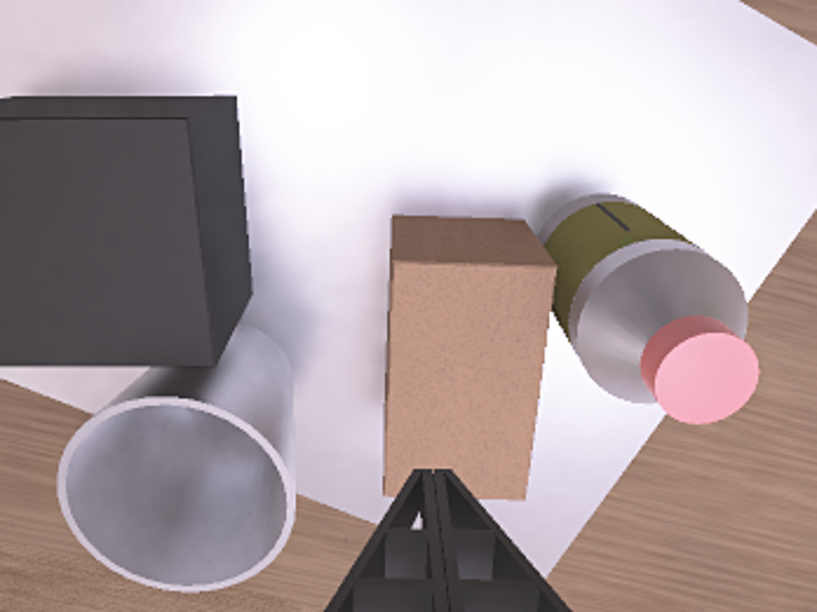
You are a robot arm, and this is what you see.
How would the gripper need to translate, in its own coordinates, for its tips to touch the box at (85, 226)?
left by 108 millimeters, up by 22 millimeters, forward by 116 millimeters
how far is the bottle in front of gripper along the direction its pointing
approximately 94 millimeters
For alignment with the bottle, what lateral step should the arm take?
right by 73 millimeters
